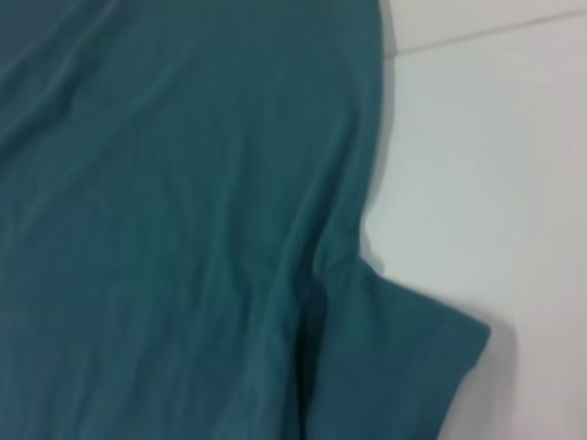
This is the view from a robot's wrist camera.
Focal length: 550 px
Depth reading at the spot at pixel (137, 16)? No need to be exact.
17 inches

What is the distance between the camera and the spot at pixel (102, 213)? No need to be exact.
14 inches

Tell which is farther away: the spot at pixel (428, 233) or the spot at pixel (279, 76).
the spot at pixel (279, 76)

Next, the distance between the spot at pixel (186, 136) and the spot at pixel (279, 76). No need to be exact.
3 inches

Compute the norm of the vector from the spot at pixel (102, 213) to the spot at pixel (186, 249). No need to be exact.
3 inches

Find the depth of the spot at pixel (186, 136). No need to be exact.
14 inches

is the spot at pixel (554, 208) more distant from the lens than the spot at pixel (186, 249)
no

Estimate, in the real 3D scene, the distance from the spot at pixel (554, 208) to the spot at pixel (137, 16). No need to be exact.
13 inches

